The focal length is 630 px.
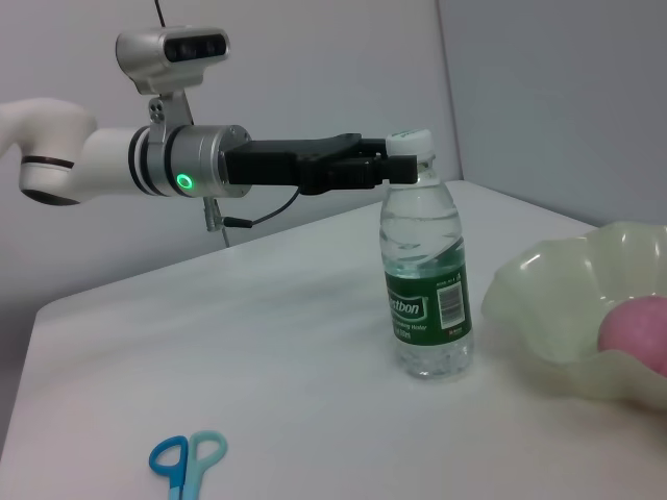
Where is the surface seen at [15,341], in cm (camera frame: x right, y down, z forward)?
(-41.2, 11.4, 80.8)

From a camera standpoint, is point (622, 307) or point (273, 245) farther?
point (273, 245)

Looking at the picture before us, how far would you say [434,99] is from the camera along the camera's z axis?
2.893ft

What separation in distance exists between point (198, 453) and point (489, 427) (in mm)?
203

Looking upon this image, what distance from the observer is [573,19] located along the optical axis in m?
0.62

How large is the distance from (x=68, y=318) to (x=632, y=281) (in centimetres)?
59.1

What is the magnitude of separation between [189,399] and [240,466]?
0.11 metres

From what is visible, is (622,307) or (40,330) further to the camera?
(40,330)

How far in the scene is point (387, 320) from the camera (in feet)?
1.89

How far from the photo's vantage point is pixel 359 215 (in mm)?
870

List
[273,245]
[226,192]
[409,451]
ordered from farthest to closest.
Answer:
1. [273,245]
2. [226,192]
3. [409,451]

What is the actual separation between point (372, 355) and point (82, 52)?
1.647 feet

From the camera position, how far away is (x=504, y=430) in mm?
412

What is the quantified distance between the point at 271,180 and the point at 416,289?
0.13 metres

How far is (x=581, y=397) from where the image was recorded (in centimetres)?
42.7

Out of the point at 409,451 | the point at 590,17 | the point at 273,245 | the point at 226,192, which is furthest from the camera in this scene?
the point at 273,245

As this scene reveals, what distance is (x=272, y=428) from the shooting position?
46.2cm

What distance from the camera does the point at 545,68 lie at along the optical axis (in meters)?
0.68

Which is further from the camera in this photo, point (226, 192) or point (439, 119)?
point (439, 119)

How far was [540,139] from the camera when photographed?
728 mm

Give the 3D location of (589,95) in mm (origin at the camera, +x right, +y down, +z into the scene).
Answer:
(248, -156, 635)

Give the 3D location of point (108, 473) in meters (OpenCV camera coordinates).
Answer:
(-0.164, 0.157, 0.452)

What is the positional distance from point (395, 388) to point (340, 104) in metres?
0.49
